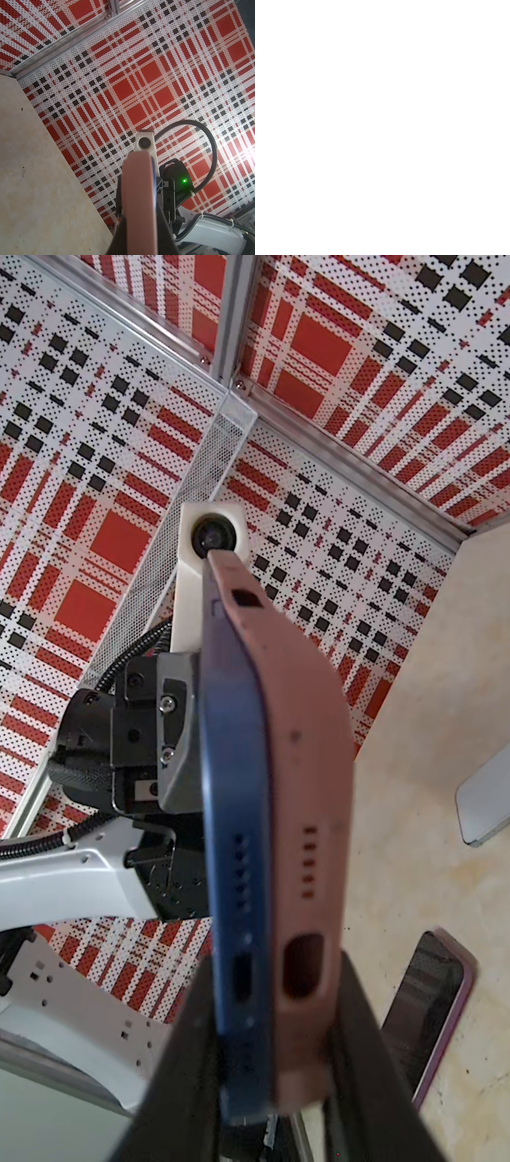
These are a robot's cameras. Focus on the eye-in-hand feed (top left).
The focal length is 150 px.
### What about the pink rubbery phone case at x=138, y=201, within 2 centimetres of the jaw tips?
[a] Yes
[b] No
b

